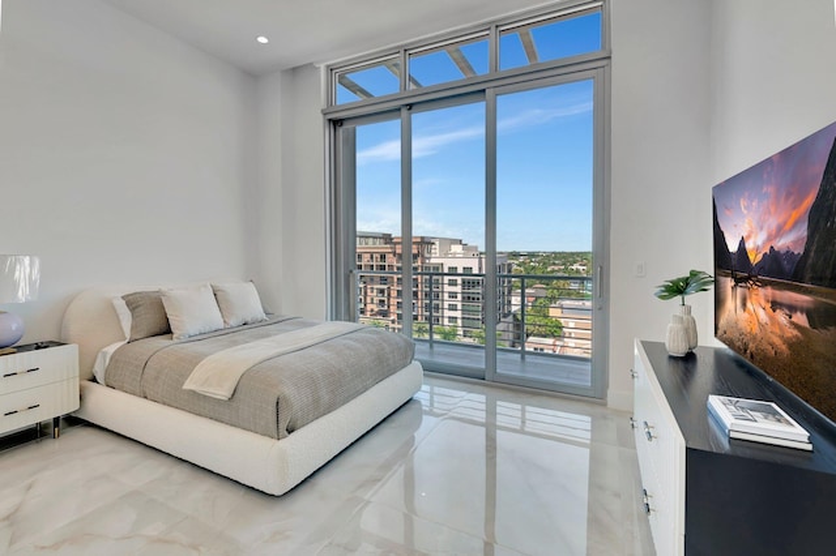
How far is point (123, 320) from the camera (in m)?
2.938
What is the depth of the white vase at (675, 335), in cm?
206.1
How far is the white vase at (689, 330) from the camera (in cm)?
206.4
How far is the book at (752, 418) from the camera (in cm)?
117.8
